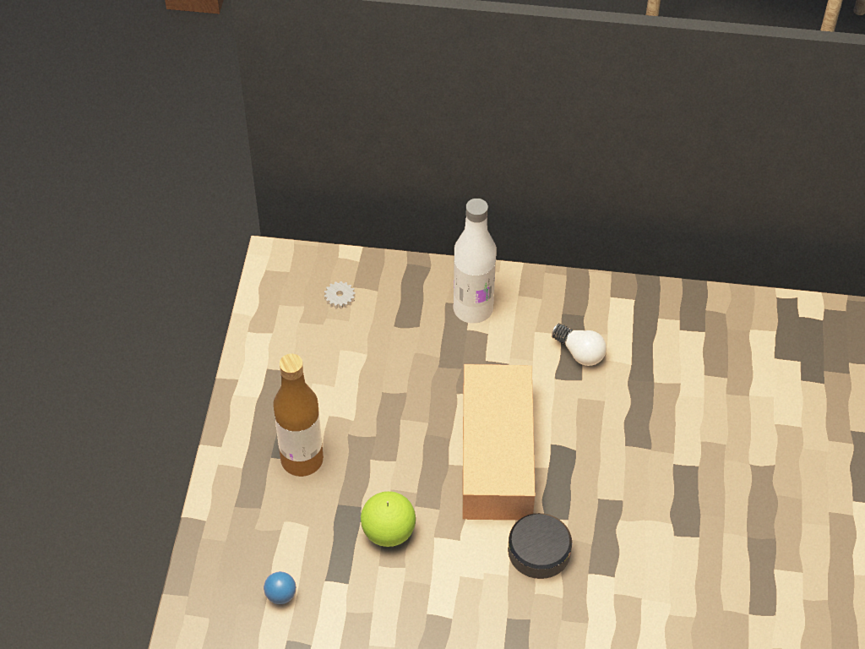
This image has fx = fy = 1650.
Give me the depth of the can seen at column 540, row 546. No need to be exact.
approximately 7 ft
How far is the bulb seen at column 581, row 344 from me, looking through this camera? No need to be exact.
approximately 8 ft
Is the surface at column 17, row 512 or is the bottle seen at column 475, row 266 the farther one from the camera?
the surface at column 17, row 512
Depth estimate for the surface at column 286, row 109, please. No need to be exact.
approximately 8 ft
